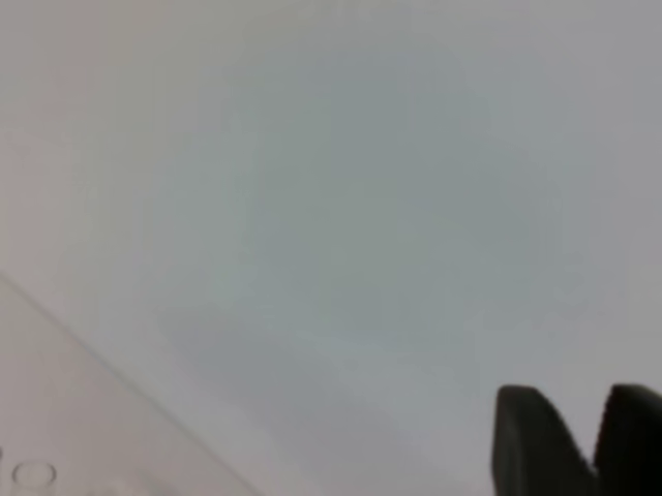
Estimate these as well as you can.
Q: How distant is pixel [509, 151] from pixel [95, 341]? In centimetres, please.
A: 34.6 centimetres.
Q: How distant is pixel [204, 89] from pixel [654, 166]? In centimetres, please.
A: 25.4 centimetres.
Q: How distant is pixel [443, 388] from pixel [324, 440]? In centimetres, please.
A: 9.5 centimetres.
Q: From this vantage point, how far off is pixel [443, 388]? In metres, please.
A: 0.346 metres.
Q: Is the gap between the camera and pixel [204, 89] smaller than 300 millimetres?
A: Nope.
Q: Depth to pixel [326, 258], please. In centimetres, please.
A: 36.7 centimetres.
